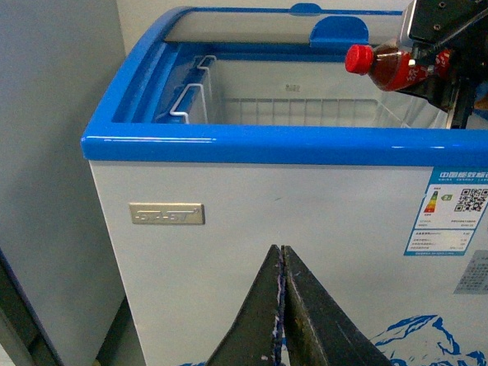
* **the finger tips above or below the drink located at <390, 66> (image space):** below
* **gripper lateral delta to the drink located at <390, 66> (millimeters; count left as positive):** -123
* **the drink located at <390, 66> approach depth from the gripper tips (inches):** 9.6
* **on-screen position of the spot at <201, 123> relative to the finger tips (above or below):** above
